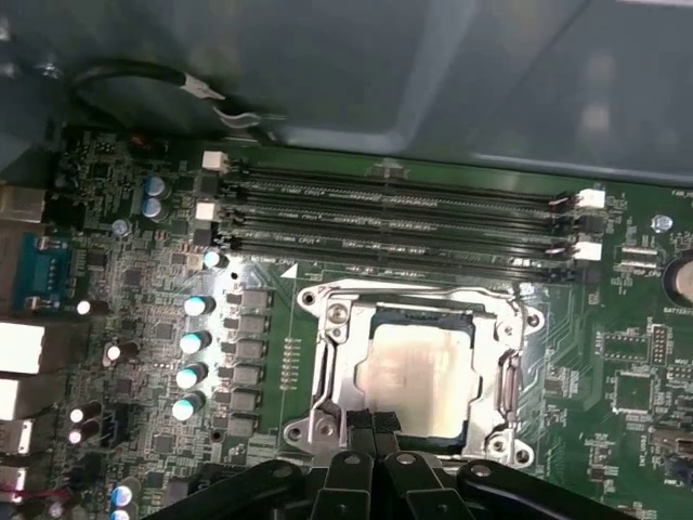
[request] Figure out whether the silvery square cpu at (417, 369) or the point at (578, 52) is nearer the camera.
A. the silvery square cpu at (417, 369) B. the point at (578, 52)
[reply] B
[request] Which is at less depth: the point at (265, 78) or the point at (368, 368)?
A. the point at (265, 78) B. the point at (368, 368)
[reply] A
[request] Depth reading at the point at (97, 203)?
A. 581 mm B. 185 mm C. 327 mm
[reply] B
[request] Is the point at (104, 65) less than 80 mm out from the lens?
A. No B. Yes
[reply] A
